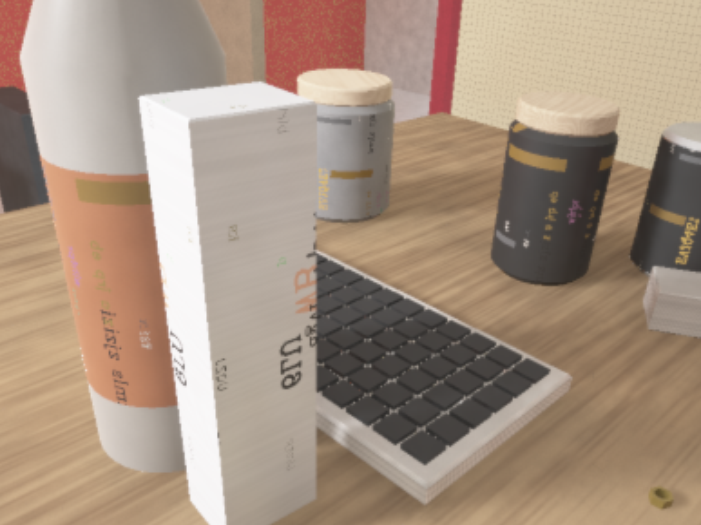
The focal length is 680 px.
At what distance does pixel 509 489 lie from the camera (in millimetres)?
318

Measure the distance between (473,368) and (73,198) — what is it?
0.227 meters

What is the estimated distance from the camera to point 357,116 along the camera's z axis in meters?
0.558

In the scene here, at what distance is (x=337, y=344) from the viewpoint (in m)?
0.400

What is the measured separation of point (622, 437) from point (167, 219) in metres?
0.265

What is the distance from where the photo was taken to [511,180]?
491 mm

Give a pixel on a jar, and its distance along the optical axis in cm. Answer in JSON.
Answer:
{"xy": [553, 185], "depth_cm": 46.9}

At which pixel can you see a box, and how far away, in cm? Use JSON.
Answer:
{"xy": [240, 294], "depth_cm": 23.7}

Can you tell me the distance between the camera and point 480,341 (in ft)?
1.332

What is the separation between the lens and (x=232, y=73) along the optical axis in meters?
2.557

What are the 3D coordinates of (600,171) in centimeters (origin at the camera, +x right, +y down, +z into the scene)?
(17.4, -6.3, 46.9)

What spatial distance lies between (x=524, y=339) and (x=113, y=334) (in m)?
0.264

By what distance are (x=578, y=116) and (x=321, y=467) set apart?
28.5 centimetres

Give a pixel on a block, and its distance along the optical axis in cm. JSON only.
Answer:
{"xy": [694, 305], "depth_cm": 43.8}

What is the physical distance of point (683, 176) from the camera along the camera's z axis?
48.4 cm

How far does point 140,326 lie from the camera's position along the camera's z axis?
28.7 cm

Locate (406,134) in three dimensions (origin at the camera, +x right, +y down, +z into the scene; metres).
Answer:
(0.071, -0.160, 0.863)
